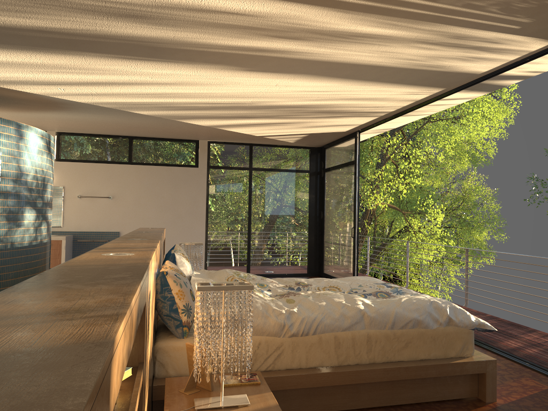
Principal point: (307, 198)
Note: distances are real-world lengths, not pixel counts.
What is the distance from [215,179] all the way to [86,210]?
2.20m

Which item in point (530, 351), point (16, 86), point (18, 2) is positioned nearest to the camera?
point (18, 2)

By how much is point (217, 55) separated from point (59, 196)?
620cm

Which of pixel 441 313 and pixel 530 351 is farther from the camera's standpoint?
pixel 530 351

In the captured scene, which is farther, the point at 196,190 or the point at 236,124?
the point at 196,190

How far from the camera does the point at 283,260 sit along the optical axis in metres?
8.91

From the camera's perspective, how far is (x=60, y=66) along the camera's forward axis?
258 cm

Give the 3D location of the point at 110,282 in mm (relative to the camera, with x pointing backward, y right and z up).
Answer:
(-1299, -540, -230)

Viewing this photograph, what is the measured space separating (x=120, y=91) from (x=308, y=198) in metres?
6.02

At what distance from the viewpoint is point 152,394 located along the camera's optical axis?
2570 mm

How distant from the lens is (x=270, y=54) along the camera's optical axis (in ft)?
9.38

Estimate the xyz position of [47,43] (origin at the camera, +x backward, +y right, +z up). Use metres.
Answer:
(-2.23, -1.23, 0.73)

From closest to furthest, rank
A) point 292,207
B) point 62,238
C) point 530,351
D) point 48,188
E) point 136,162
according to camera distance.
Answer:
point 48,188 → point 530,351 → point 62,238 → point 136,162 → point 292,207

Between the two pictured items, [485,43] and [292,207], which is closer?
[485,43]

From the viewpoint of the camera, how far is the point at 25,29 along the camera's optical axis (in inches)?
80.8

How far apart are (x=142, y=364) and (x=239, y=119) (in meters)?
3.66

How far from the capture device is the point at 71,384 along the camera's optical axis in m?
0.53

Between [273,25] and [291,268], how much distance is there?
692cm

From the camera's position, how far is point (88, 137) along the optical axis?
8.02 m

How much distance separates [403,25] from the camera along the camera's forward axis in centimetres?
266

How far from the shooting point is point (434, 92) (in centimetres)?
487

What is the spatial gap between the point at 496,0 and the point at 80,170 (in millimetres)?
7269

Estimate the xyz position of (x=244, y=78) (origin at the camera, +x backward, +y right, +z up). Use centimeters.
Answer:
(-335, -44, 85)
